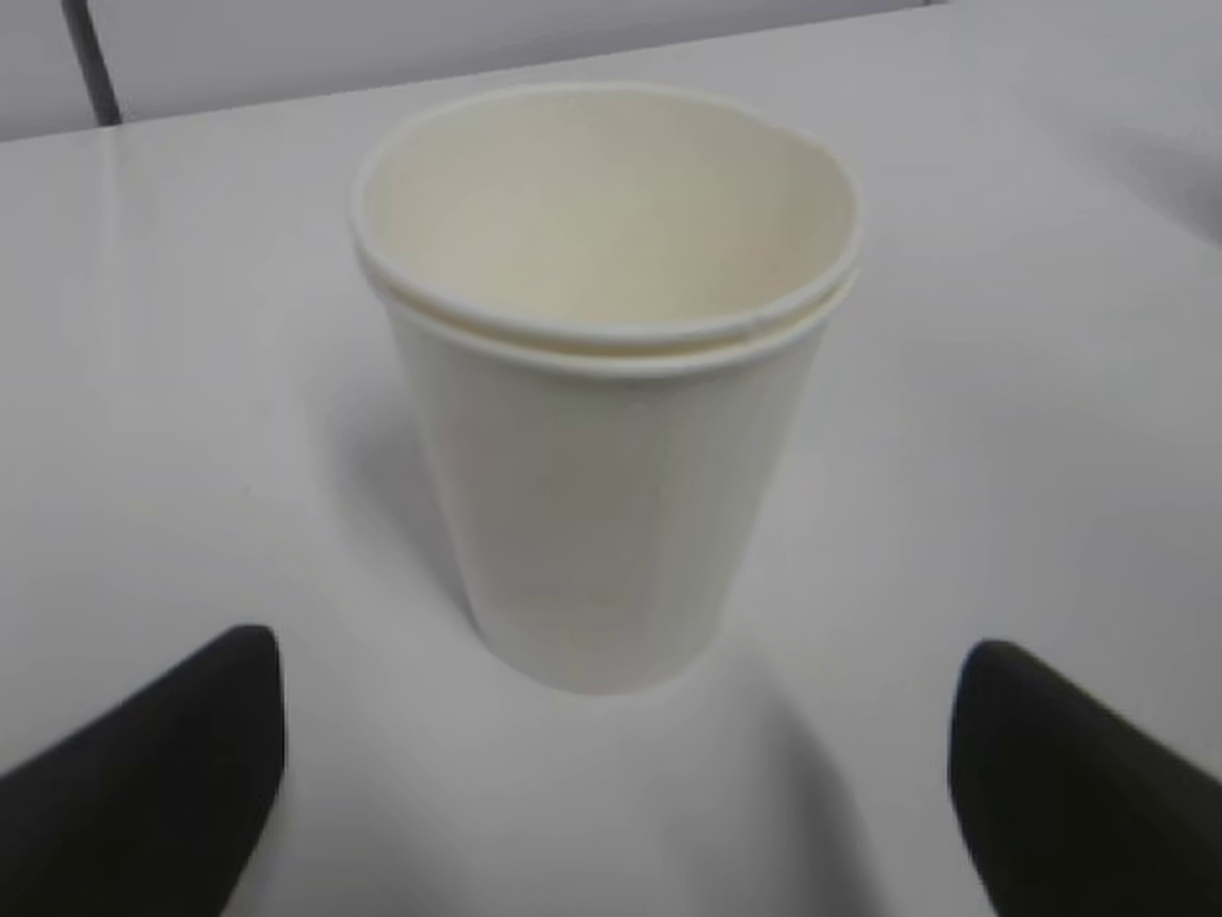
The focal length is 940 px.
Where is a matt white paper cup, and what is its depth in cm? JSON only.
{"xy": [608, 266], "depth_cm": 17.0}
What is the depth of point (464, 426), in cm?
12.3
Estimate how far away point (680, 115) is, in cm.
15.9
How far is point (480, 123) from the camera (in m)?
0.150
